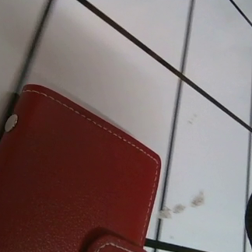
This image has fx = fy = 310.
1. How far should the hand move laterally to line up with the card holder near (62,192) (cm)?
1.5 cm left
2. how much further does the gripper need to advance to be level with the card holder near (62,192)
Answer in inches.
0.5 in
